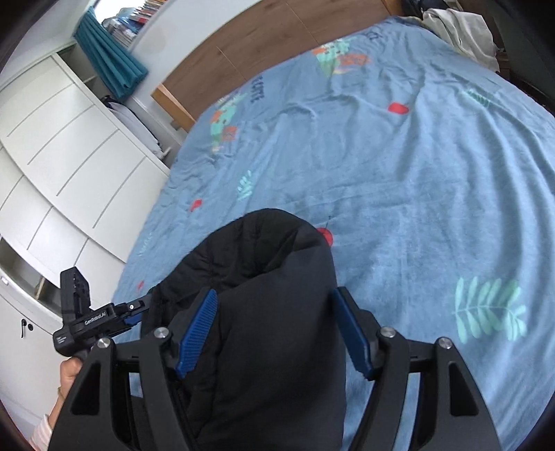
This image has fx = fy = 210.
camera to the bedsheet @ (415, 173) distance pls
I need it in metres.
0.212
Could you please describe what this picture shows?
A black piece of fabric, possibly clothing, lies on a bed with a blue patterned sheet, with black and blue gripper parts in the foreground and white cabinets to the left.
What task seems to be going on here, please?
Handling dark fabric on a bed
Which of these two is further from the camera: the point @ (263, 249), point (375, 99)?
point (375, 99)
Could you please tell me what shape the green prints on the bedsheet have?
They are shaped like leafy fronds.
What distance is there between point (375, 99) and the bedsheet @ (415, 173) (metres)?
0.257
